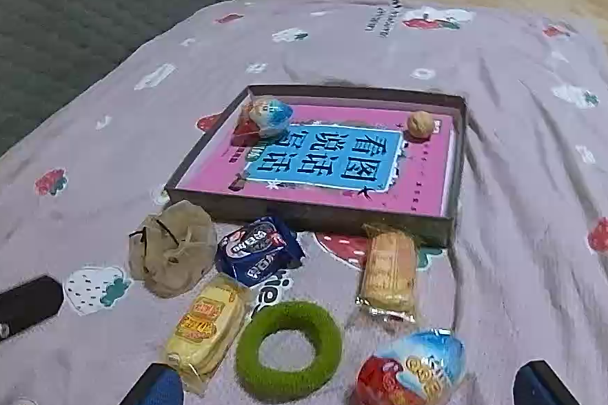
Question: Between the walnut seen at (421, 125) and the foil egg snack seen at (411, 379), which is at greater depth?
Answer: Probably the walnut.

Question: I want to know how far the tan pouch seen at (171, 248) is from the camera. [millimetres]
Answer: Approximately 363 millimetres.

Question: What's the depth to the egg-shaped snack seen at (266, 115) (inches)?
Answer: That's 19.3 inches.

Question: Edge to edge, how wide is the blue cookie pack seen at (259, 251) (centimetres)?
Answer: roughly 8.0 centimetres

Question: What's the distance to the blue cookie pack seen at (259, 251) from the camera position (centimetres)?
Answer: Looks like 36.4 centimetres.

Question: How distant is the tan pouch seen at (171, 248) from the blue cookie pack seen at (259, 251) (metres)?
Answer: Around 0.084 metres.

